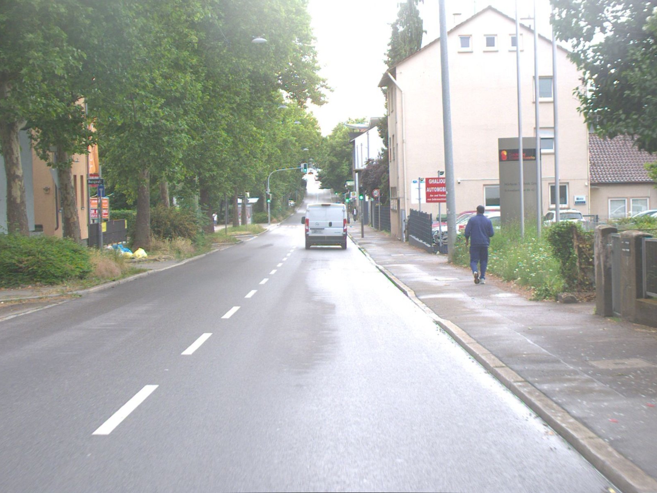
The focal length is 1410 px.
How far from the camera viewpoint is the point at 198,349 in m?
16.4

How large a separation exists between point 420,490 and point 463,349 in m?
8.79

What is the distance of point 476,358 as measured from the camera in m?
15.5

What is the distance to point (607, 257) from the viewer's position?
2494 cm

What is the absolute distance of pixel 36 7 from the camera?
2789 centimetres

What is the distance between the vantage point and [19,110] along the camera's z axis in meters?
30.8

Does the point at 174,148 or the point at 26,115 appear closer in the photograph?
the point at 26,115

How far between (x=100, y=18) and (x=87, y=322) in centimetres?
1003

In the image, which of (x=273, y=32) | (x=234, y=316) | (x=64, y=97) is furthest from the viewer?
(x=273, y=32)

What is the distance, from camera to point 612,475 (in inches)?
324

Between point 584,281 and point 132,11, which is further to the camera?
point 132,11

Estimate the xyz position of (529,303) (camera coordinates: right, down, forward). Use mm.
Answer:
(3507, 991, 24606)

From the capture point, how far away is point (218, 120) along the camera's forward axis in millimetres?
56396

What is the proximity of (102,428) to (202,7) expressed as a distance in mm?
32748

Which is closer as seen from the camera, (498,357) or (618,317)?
(498,357)

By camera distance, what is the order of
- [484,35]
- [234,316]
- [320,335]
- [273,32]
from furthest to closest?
[484,35] → [273,32] → [234,316] → [320,335]

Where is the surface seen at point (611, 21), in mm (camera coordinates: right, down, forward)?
(3261, -2566, 16187)

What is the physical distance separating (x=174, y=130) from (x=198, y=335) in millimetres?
29712

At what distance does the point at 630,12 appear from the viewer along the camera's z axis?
52.3 ft

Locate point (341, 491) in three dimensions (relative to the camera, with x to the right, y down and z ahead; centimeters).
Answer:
(8, 137, 792)

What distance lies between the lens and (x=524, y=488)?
8.10 m

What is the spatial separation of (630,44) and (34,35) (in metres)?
18.0

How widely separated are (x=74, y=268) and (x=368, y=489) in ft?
71.8
